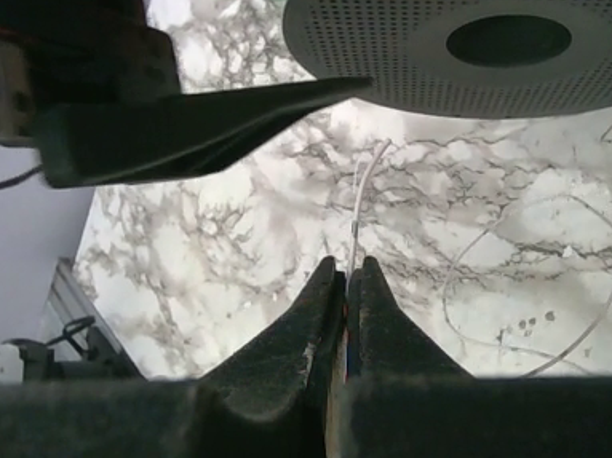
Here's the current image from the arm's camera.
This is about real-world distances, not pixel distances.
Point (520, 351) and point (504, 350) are 0.4 inches apart.
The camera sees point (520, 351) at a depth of 14.0 inches.
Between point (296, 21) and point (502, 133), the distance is 7.3 inches.
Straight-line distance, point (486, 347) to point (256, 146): 8.0 inches.
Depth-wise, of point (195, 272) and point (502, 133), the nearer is point (502, 133).
